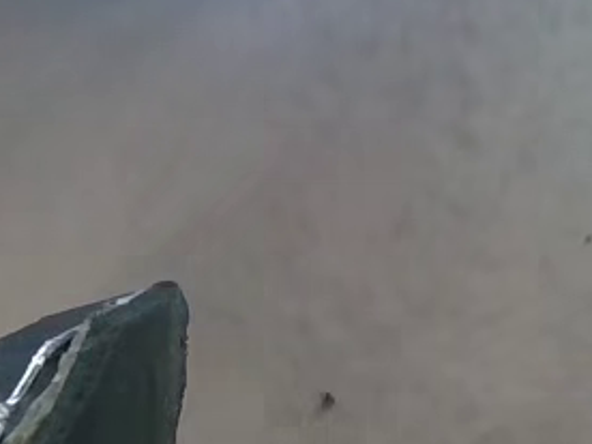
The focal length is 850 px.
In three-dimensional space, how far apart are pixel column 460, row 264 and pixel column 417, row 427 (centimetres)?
2.8cm
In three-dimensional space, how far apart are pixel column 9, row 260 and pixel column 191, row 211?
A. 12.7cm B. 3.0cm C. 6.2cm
B
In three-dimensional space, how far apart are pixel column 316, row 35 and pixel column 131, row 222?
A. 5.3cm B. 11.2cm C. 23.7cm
A
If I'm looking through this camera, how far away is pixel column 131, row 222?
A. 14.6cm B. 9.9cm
A
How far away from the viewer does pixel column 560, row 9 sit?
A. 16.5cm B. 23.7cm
A
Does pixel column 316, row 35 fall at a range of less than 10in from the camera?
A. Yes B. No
A
